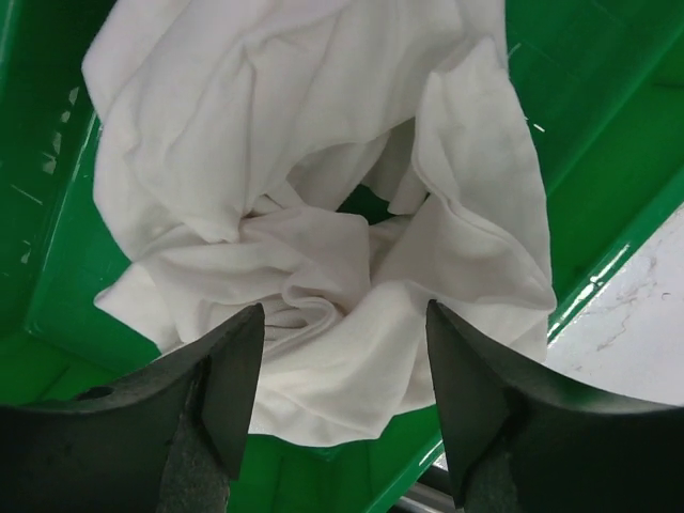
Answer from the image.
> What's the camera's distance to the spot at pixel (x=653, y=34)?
18.9 cm.
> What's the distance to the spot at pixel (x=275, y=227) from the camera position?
15.7 cm.
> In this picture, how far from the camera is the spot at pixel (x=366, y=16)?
13.4 cm.
